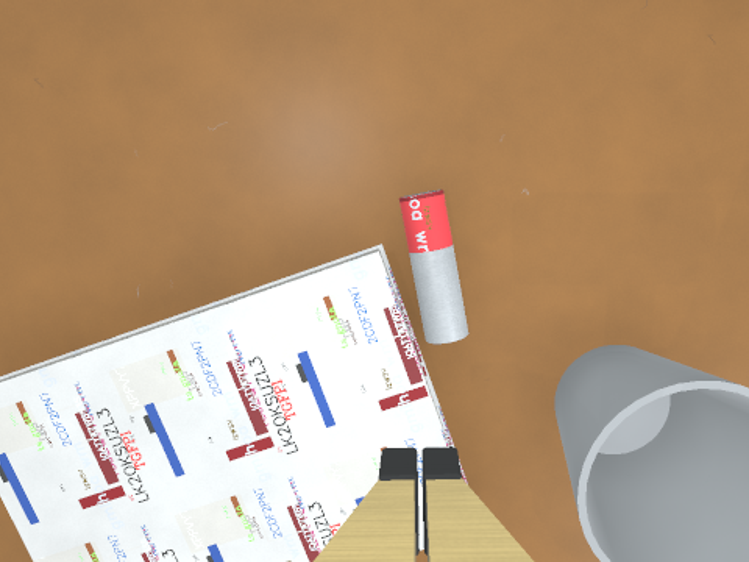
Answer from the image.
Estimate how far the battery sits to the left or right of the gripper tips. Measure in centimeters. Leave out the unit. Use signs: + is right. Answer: 0.8
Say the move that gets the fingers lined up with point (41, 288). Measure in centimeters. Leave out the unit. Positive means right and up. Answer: [-18.7, 2.1]
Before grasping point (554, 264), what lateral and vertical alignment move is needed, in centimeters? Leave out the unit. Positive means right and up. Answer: [6.8, 3.3]
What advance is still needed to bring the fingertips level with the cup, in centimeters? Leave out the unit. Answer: 12.5
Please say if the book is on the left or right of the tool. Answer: left
